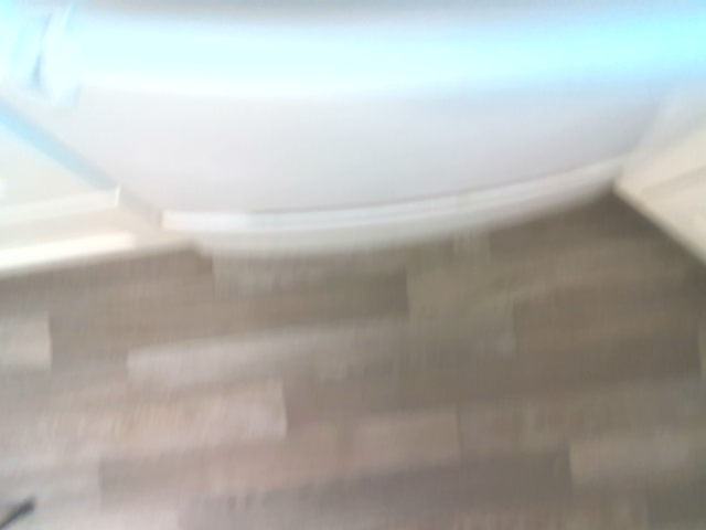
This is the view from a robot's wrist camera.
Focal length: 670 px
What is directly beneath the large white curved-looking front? The wood-look floor
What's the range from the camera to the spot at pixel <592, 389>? That's 99.3 cm.
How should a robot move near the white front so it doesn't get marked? Slowly, without bumping or scraping it
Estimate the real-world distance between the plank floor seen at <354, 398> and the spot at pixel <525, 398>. ~25.2 cm
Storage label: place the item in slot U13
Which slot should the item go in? Slot U13
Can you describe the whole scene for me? The photo is blurry and looks down at a floor of brown and greyish wood-look planks. A large white front runs across the top, with pale panels or trim at its left and right sides. A small dark shape shows at the bottom left corner.
